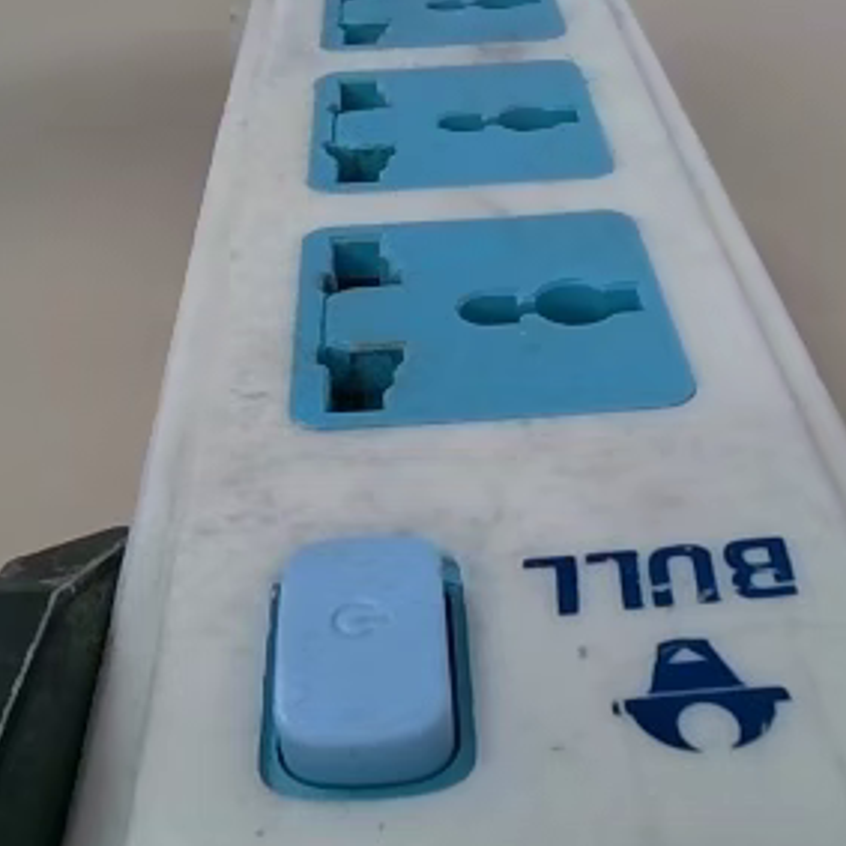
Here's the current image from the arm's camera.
In which direction, leftward or rightward from the camera, would a sideways sweep of the power strip bring it into contact with the blue switch? Answer: leftward
In standard pixel coordinates, does the blue switch have a larger x-coordinate than the power strip? Answer: no
